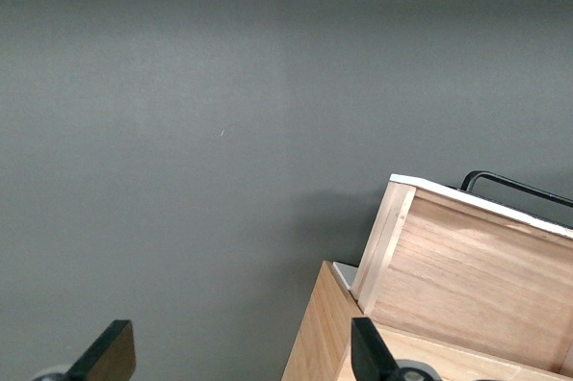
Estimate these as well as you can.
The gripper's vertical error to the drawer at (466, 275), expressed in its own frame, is 0.056 meters down.
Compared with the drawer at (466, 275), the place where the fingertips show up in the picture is lower.
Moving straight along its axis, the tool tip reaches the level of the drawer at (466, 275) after 0.297 meters.
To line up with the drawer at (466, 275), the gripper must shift right.
